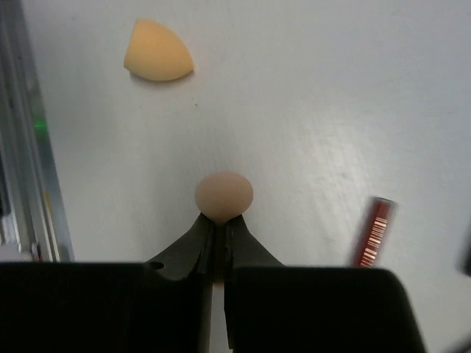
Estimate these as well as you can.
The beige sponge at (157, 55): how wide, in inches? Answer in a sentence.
The beige sponge at (157, 55) is roughly 1.8 in across.
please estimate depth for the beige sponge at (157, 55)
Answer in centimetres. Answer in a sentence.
The beige sponge at (157, 55) is at a depth of 20.5 cm.
